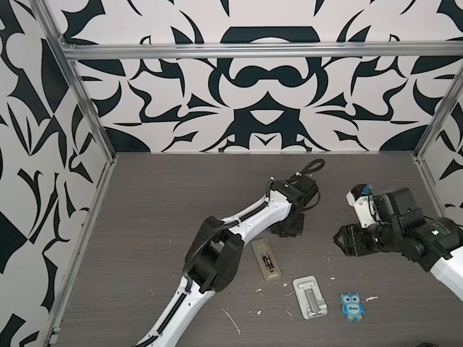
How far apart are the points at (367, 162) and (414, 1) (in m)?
0.57
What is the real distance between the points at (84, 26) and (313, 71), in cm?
67.7
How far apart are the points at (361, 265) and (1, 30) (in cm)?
107.4
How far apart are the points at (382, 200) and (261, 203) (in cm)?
24.5
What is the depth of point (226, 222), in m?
0.64
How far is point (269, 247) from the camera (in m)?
0.97
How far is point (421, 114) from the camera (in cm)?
114.7
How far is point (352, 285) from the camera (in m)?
0.90
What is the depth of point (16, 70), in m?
0.79
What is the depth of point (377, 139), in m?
1.23
